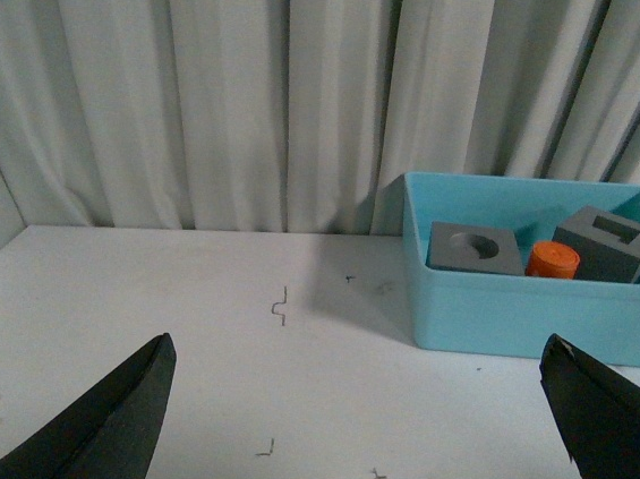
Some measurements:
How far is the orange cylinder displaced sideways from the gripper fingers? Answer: Right by 24.5 cm
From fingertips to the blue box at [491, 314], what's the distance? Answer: 37.0 cm
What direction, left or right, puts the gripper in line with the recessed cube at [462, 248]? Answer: Right
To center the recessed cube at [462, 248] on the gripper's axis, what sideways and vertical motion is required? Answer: Right by 15.9 cm, down by 17.8 cm
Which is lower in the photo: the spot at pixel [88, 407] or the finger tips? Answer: The spot at pixel [88, 407]
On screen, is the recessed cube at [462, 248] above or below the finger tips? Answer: Above
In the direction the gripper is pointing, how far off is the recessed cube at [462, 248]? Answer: 34.3 cm
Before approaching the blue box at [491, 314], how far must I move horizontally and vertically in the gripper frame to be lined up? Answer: Right by 16.6 cm, down by 20.3 cm
